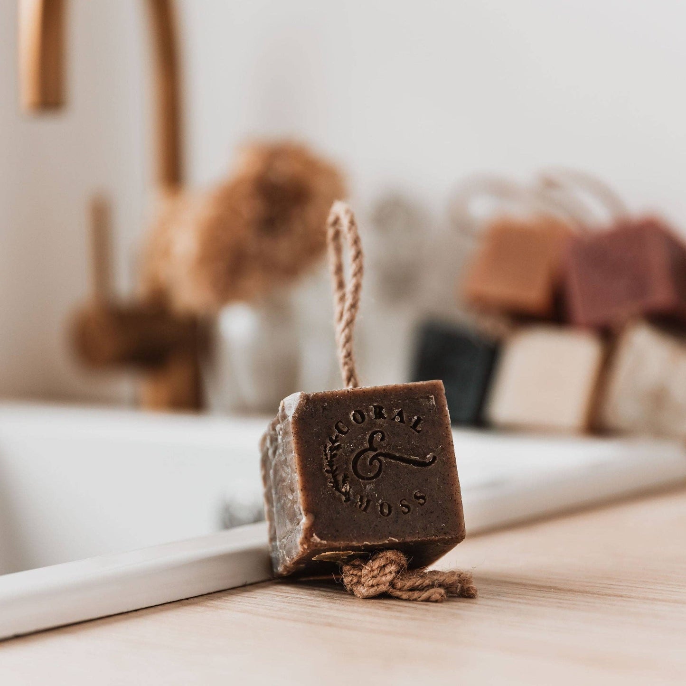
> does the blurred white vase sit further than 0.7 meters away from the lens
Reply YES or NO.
YES.
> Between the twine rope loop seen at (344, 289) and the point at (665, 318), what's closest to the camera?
twine rope loop seen at (344, 289)
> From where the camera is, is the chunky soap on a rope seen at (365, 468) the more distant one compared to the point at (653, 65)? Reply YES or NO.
NO.
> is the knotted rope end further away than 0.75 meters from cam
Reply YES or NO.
NO.
